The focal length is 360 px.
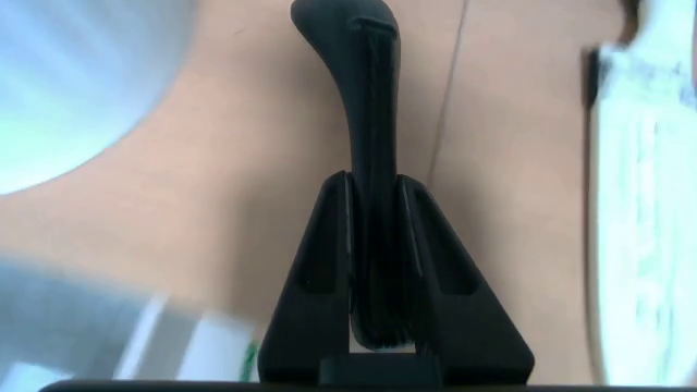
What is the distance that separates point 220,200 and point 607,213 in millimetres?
177

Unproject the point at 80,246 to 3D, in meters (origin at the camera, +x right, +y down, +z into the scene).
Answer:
(-0.114, 0.023, 0.152)

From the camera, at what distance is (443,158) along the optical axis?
0.180 metres

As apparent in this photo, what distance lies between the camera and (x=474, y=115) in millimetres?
189

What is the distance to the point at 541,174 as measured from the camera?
17.9 centimetres

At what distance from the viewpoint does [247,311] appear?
0.150m

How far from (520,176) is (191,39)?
0.178 metres

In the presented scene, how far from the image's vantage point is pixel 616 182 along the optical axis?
0.168 meters

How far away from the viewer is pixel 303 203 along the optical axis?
0.164 metres

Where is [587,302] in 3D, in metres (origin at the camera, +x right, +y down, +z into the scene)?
(0.108, 0.049, 0.159)

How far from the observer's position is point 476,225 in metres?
0.169

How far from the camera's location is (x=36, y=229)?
153mm

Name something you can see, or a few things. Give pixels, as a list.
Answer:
- holder [76,87]

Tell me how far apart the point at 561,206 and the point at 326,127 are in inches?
4.74
